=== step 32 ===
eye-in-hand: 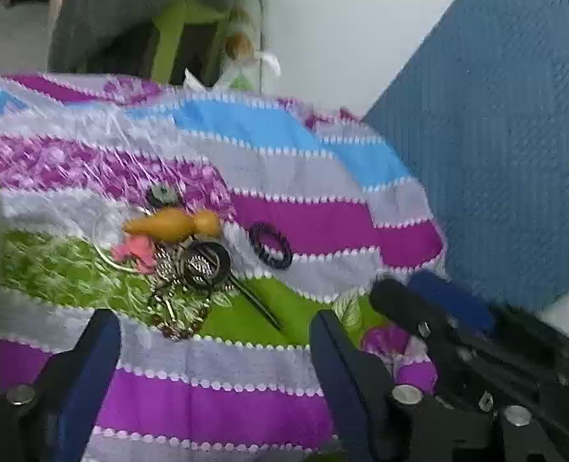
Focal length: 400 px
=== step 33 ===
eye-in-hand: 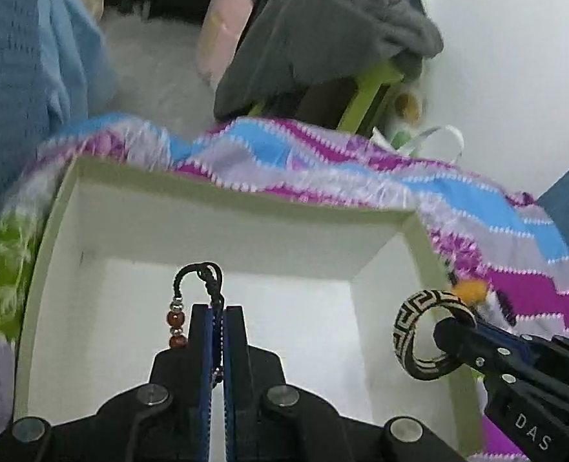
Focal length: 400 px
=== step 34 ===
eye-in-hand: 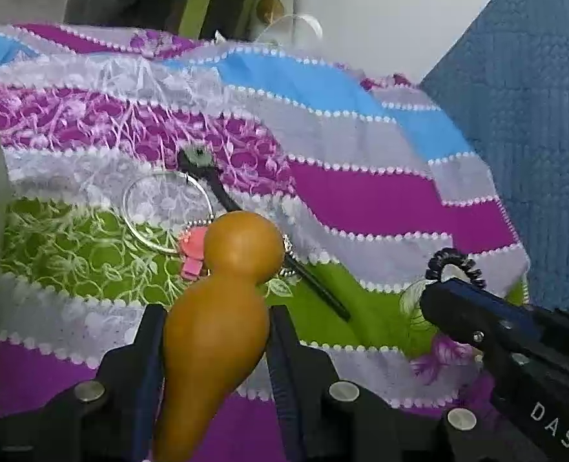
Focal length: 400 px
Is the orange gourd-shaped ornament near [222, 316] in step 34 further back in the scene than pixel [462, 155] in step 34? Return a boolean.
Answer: False
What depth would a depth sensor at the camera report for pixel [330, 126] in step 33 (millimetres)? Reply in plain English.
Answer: Estimated at 905 millimeters.
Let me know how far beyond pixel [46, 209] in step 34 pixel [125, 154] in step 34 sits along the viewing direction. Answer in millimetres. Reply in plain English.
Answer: 39 millimeters.
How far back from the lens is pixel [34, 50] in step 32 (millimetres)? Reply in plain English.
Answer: It's 1025 millimeters away.
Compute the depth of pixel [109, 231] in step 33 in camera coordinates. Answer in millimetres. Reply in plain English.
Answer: Pixel [109, 231] in step 33 sits about 259 millimeters away.
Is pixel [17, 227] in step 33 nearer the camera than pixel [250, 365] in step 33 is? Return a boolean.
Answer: False
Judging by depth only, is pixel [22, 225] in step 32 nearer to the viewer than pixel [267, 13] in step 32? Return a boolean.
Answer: True
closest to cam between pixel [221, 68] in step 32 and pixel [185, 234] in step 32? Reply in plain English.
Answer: Pixel [185, 234] in step 32.
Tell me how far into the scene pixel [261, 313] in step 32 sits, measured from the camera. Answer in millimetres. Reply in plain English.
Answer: Pixel [261, 313] in step 32 sits about 338 millimeters away.
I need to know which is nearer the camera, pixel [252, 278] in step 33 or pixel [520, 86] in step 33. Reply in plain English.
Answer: Pretty sure it's pixel [252, 278] in step 33.
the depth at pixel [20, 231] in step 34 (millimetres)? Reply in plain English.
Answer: That's 204 millimeters.
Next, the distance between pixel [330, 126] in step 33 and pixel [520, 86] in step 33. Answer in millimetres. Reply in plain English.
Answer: Roughly 456 millimeters in a straight line.
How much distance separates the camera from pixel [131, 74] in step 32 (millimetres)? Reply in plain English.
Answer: Depth: 766 millimeters.
